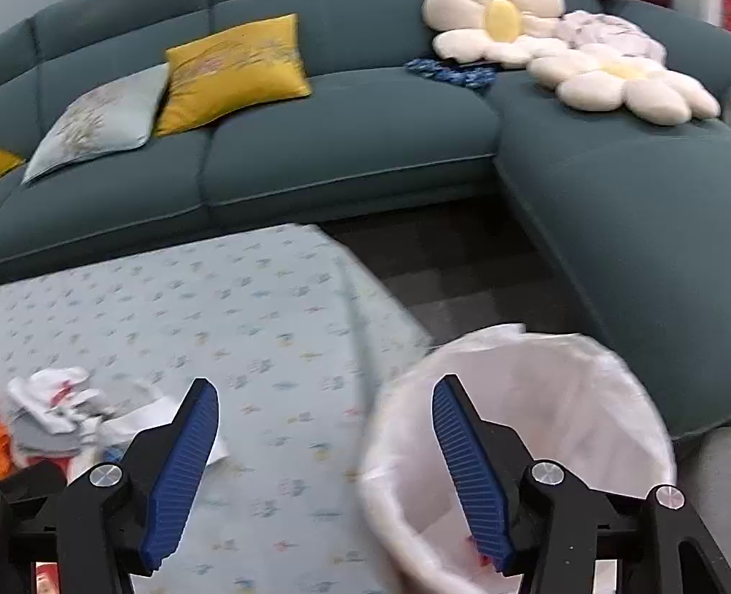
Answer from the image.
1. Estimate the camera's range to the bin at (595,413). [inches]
Estimated at 14.3 in.
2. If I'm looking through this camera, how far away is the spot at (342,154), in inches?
It's about 36.5 in away.
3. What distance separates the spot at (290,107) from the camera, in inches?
The depth is 39.9 in.
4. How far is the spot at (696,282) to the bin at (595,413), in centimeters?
My estimate is 30.7 cm.
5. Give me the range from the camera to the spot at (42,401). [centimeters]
The depth is 33.1 cm.
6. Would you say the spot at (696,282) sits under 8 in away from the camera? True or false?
False
